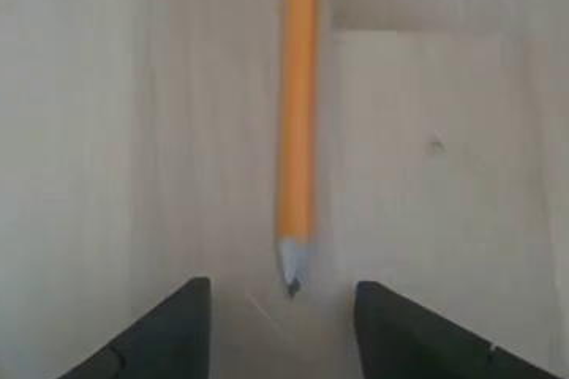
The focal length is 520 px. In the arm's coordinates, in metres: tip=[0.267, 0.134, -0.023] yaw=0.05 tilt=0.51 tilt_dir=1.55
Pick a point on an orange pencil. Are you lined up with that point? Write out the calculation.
Orange pencil: pixel (296, 217)
Going straight down, the gripper lands at: (293, 313)
Error right in the image ≈ 0.000 m
Error up in the image ≈ 0.020 m
Image right, in the arm's axes = (cos(yaw), sin(yaw)) = (cos(0.05), sin(0.05)) = (0.999, 0.050)
Image up, in the arm's axes = (-sin(yaw), cos(yaw)) = (-0.050, 0.999)
Move = error right · image right + error up · image up = 0.000 · (0.999, 0.050) + 0.020 · (-0.050, 0.999) = (-0.001, 0.020) m
Target = tip + move = (0.267, 0.134) + (-0.001, 0.020) = (0.266, 0.154) m
Length of the move = √((-0.001)² + 0.020²) = 0.02002 m
Lined up (within 0.02 m)? 0.02002 ≥ 0.02, so no
